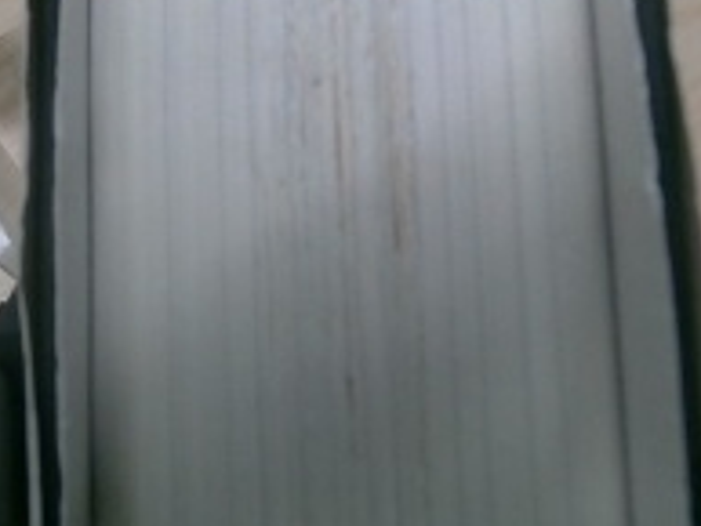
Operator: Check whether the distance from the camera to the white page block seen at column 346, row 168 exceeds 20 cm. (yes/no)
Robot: no
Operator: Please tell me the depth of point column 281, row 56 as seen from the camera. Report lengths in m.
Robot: 0.065 m.
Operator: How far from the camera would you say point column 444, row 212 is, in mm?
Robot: It's roughly 66 mm from the lens.
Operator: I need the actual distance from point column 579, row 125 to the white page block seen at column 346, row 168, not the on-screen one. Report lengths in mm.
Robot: Roughly 19 mm.
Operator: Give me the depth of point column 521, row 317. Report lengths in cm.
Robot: Maybe 6.6 cm.
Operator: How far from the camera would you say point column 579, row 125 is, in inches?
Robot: 2.6 in, roughly.
